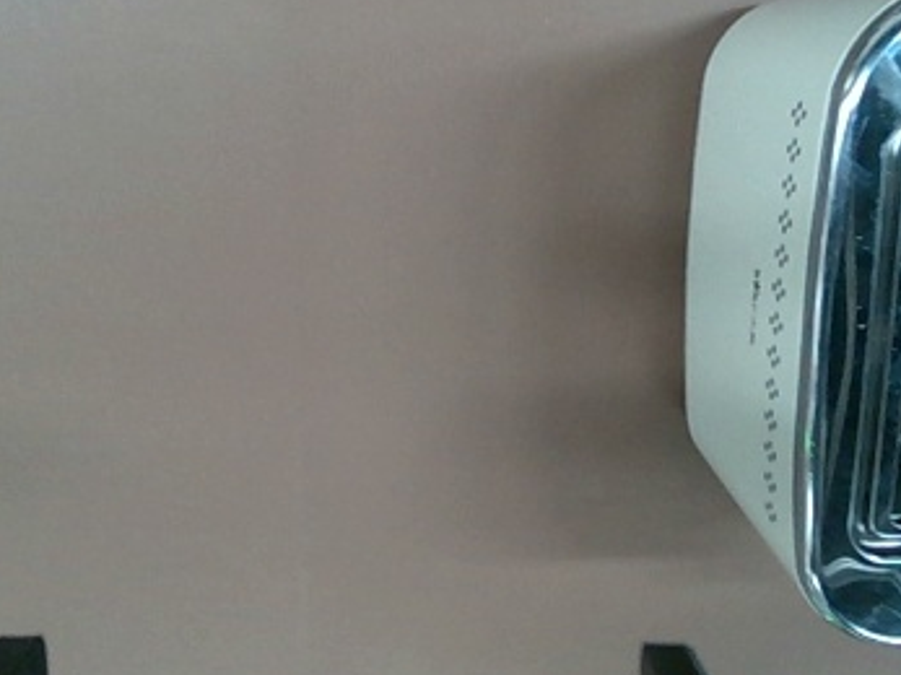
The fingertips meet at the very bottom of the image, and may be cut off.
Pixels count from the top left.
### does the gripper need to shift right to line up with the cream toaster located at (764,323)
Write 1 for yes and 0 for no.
1

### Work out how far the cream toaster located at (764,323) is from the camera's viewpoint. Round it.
0.40 m

